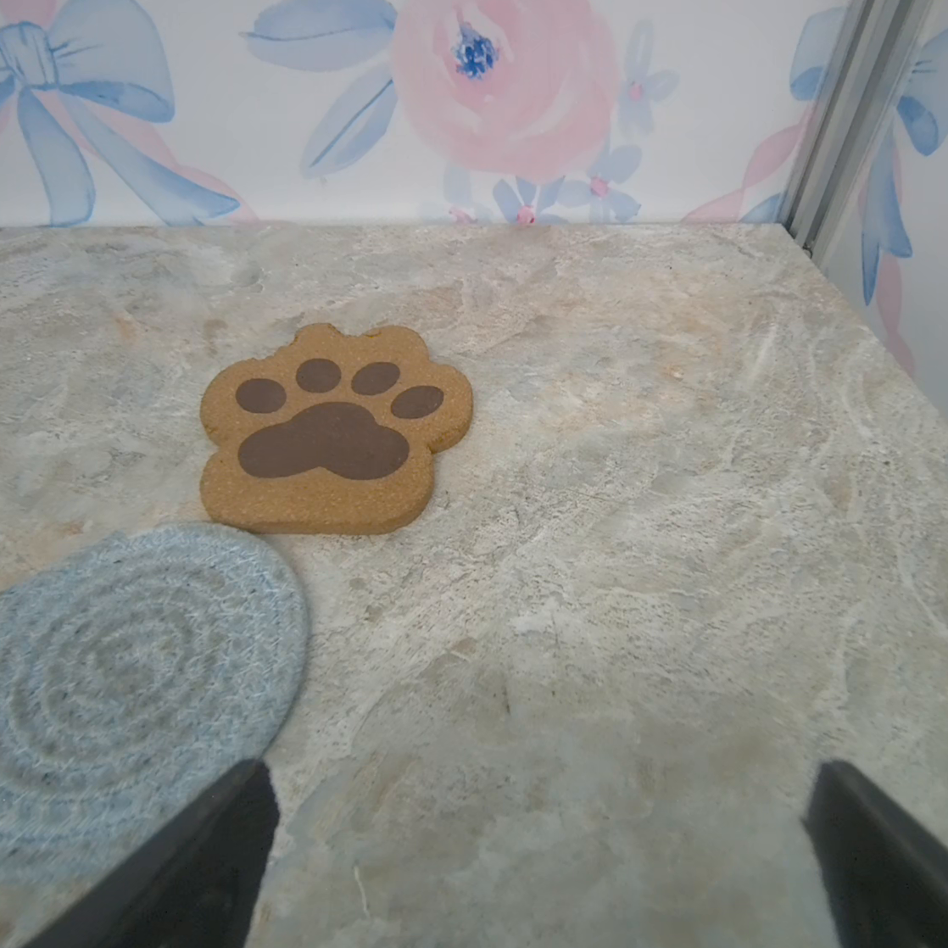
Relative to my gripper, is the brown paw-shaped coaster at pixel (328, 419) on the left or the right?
left

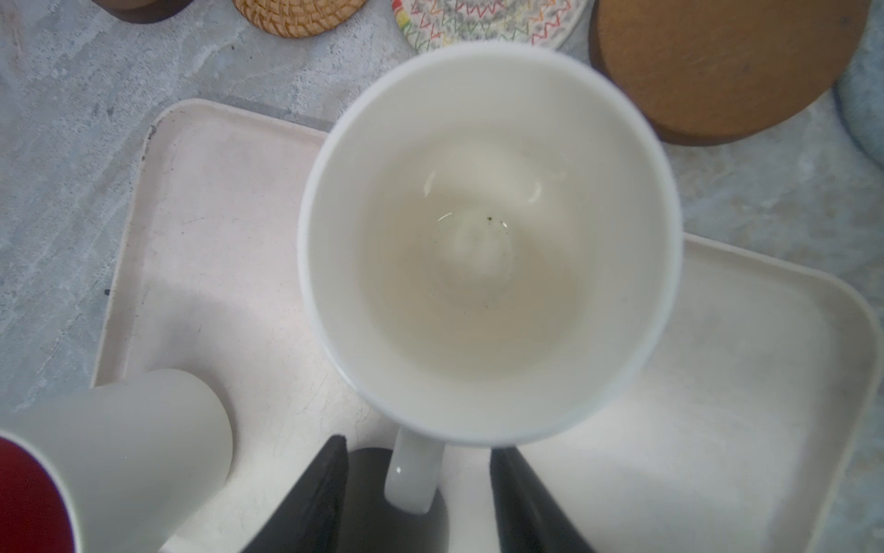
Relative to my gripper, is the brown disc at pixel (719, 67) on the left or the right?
right

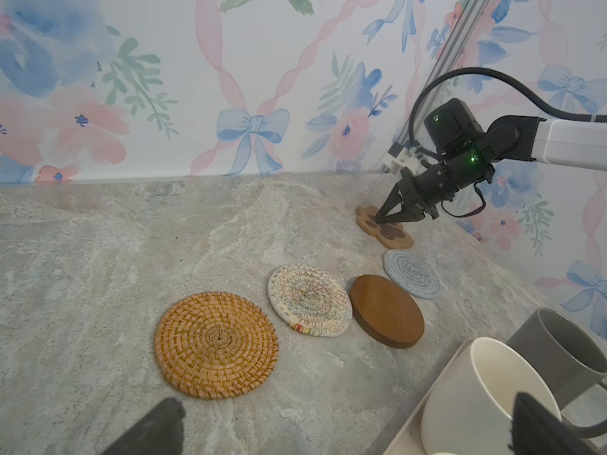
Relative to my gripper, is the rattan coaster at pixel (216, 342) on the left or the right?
left

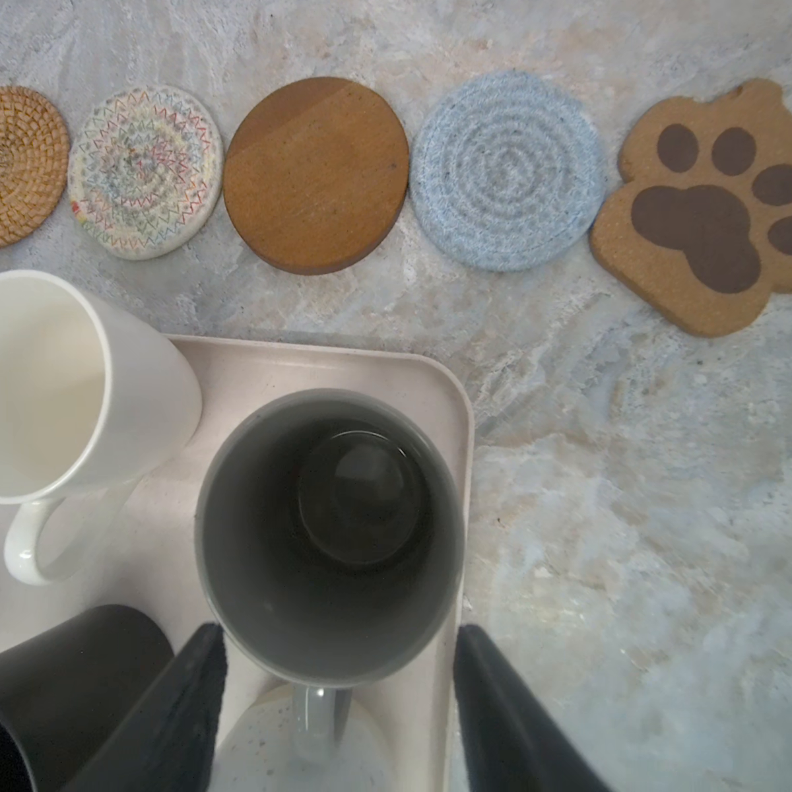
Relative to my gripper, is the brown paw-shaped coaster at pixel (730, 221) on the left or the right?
right

